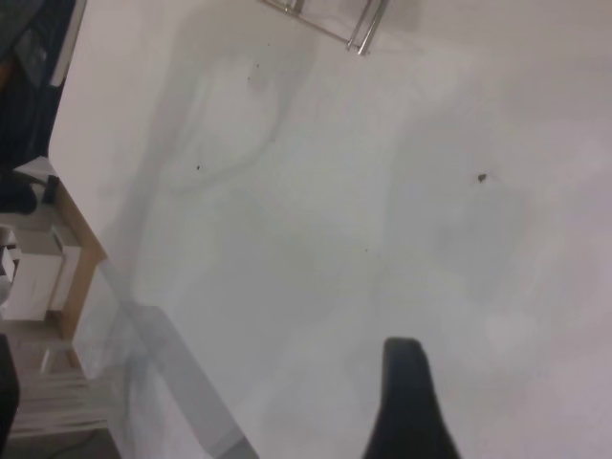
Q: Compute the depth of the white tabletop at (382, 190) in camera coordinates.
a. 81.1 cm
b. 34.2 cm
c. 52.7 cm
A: b
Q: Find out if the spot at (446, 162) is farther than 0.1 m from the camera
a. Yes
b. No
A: a
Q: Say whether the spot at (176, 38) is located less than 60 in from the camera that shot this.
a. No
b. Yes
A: b
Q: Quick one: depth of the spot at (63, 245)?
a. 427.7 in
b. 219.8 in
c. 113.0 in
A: c
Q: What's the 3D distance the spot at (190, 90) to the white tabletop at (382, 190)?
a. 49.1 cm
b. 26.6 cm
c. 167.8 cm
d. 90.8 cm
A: b
